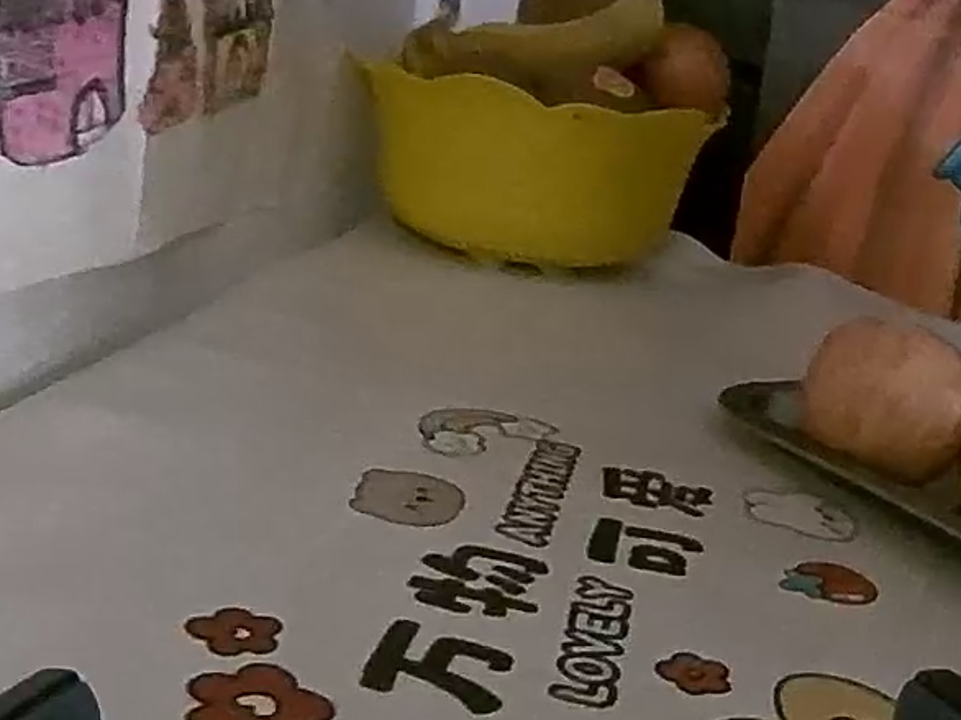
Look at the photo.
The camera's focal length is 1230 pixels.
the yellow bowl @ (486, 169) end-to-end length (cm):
17
